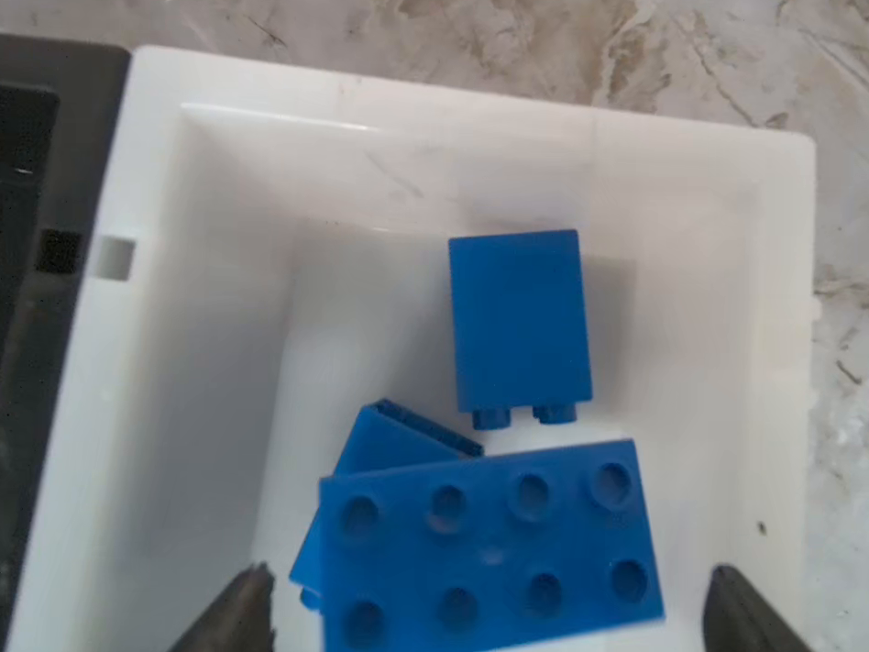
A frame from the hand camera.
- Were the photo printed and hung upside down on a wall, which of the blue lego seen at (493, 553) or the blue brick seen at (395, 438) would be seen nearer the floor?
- the blue brick
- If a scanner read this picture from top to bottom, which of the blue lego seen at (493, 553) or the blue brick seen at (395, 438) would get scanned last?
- the blue lego
